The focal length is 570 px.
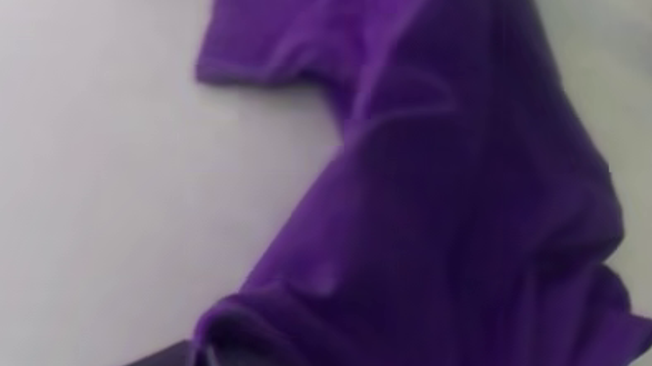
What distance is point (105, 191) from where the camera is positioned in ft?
0.979

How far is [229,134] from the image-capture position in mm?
332

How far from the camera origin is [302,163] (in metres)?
0.330

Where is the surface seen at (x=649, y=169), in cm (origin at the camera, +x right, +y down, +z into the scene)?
(24.5, -1.2, 37.9)

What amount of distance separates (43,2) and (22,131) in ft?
0.415

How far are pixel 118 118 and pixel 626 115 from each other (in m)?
0.373

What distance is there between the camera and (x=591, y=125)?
0.390 metres

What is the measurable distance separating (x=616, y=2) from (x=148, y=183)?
47.1cm

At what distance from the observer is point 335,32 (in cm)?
37.0

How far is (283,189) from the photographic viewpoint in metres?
0.318

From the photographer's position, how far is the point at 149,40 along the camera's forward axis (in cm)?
36.6

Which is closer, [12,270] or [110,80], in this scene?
[12,270]

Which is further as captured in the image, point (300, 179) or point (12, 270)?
point (300, 179)

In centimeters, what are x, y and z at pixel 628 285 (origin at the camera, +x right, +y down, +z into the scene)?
(19.5, 6.0, 32.2)

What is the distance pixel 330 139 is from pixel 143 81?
0.405 feet

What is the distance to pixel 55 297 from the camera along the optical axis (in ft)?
0.855

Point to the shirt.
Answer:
[455, 181]
